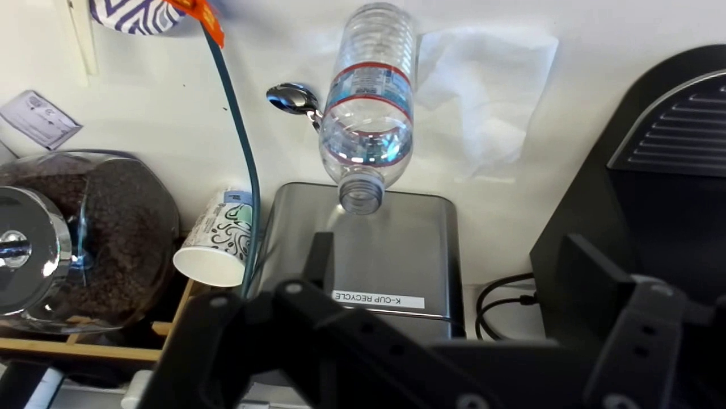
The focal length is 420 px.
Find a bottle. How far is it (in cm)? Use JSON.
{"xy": [366, 129], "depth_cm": 25.8}
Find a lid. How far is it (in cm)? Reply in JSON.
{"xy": [36, 246], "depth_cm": 41.0}
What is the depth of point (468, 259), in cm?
65.4
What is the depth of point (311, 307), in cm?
10.7
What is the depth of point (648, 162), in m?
0.402
